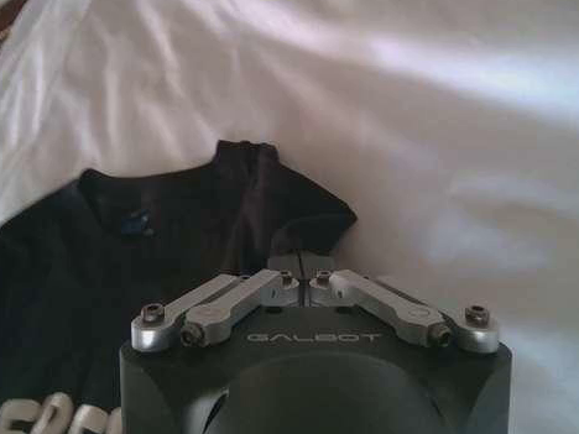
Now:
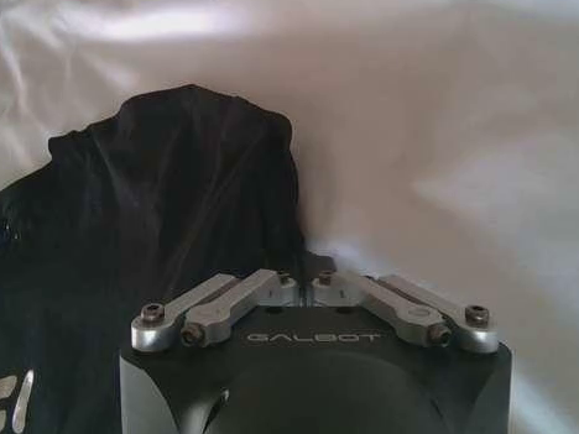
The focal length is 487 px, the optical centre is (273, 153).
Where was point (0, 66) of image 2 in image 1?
[142, 28]
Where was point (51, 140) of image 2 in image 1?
[220, 143]
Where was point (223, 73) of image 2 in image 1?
[479, 144]
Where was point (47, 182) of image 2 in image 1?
[205, 188]
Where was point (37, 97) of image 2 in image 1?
[193, 80]
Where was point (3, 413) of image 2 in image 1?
out of view
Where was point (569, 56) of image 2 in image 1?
out of view
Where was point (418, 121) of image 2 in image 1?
out of view
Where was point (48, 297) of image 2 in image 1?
hidden
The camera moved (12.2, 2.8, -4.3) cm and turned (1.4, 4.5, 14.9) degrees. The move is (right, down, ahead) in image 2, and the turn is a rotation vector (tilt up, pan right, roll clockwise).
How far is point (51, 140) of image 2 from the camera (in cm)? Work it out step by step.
In image 1: (220, 143)
Lens distortion: small
Corrected for the turn = (220, 143) rotated by (-1.4, -4.5, -14.9) degrees = (182, 174)
Shift in x = 182 - 51 = 131 px
Pixels from centre = 182 - 273 = -91 px
Depth = (focal length × move right - pixels from centre × move ahead) / shift = (487 × 12.2 - (-91) × (-4.3)) / 131 = (5941.4 - 391.3) / 131 = 5550.1 / 131 = 42.4 cm
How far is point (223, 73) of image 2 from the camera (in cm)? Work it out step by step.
In image 1: (479, 144)
Lens distortion: small
Corrected for the turn = (479, 144) rotated by (-1.4, -4.5, -14.9) degrees = (428, 110)
Shift in x = 428 - 223 = 205 px
Pixels from centre = 428 - 273 = 155 px
Depth = (focal length × move right - pixels from centre × move ahead) / shift = (487 × 12.2 - 155 × (-4.3)) / 205 = (5941.4 - (-666.5)) / 205 = 6607.9 / 205 = 32.2 cm
